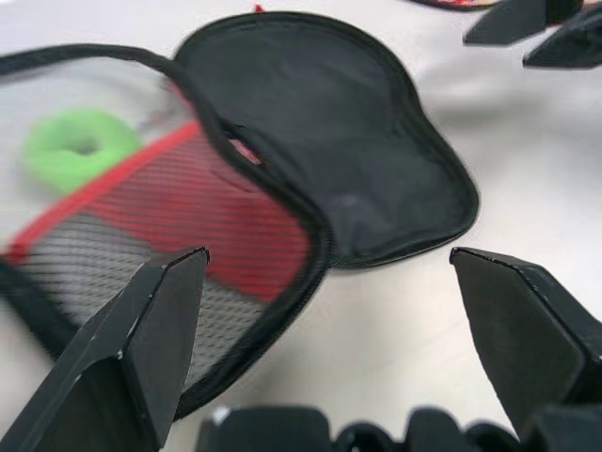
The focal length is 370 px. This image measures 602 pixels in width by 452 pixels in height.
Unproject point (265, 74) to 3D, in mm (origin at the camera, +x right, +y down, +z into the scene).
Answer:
(-26, -114, 274)

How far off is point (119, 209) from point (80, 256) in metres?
0.029

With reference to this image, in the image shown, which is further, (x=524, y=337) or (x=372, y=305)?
(x=372, y=305)

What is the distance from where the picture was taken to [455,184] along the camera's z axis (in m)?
0.219

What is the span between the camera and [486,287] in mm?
87

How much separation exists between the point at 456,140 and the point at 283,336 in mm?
176

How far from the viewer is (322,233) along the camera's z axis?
0.605 ft

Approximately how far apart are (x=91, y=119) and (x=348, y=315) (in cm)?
19.4

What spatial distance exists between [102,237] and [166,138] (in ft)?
0.226

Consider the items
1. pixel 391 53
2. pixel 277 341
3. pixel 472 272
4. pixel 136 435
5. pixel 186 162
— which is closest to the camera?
pixel 136 435

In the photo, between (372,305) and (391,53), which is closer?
(372,305)

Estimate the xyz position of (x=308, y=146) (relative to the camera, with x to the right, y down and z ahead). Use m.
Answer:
(0.005, -0.050, 0.225)

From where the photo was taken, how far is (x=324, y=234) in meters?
0.184

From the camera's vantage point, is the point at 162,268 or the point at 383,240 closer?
the point at 162,268

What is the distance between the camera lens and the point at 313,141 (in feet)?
0.750

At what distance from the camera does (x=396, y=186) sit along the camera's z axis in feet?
0.693

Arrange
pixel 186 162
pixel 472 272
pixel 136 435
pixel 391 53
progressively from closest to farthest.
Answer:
pixel 136 435, pixel 472 272, pixel 186 162, pixel 391 53

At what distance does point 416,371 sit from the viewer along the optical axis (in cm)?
15.3

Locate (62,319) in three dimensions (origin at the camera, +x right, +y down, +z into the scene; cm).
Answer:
(-9.8, 3.8, 15.2)

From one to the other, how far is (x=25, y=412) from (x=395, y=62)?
310 millimetres

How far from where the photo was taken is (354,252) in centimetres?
18.4

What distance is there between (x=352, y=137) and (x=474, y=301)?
0.524ft

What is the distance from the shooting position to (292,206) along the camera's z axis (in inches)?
7.49
